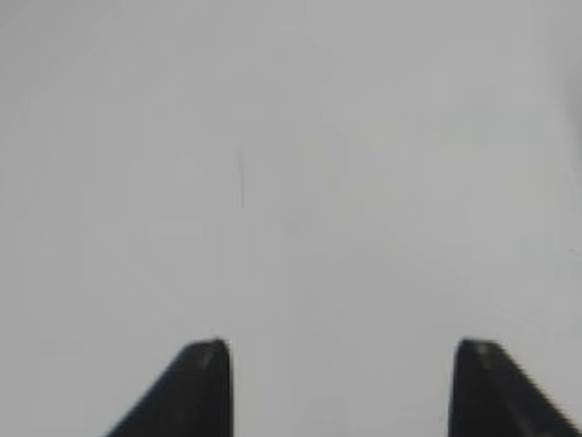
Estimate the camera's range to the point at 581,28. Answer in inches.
22
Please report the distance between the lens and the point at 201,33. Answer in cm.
55
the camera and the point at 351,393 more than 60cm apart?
No
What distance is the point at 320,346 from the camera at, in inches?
16
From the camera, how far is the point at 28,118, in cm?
51
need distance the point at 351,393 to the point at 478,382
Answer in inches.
12
